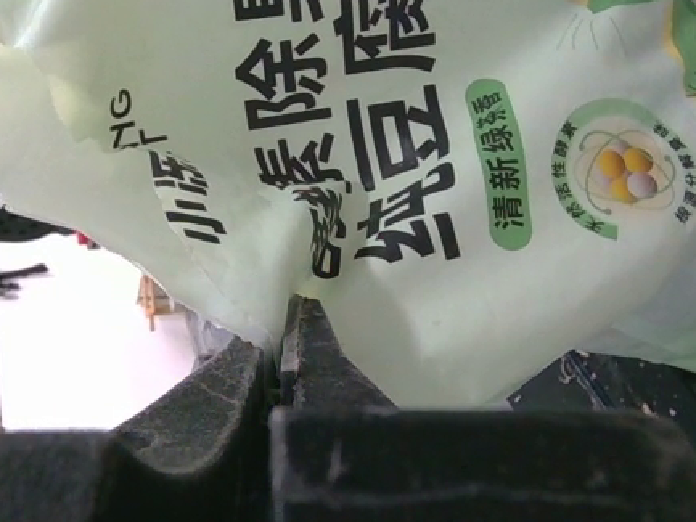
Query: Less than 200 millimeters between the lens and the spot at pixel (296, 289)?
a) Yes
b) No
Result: a
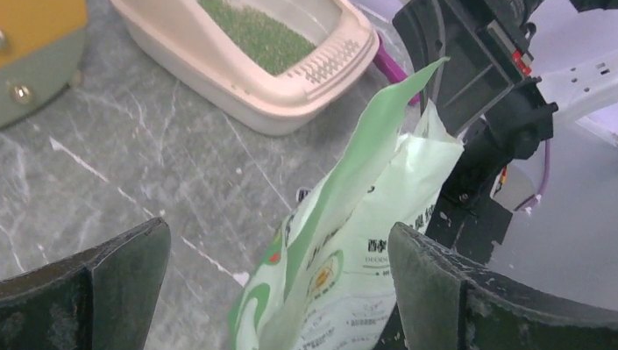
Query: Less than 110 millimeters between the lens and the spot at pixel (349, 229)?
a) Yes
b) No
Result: b
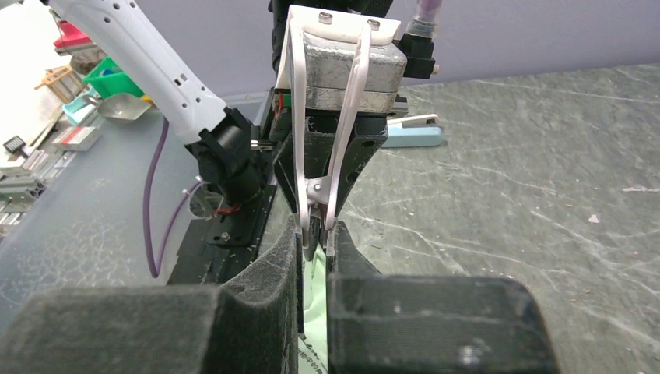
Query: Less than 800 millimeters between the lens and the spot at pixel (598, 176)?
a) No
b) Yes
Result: b
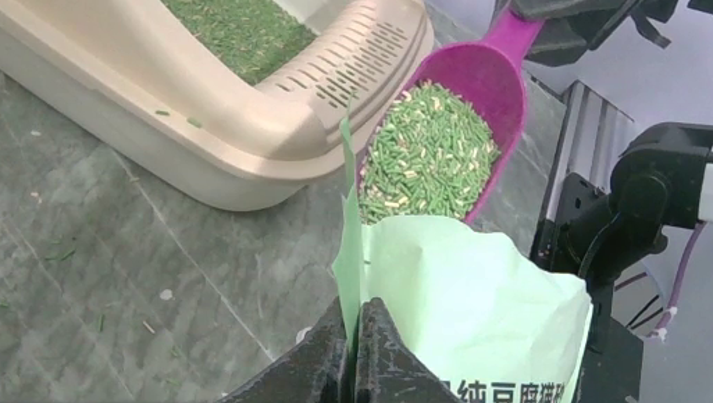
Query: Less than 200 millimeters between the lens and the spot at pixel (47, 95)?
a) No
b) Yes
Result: a
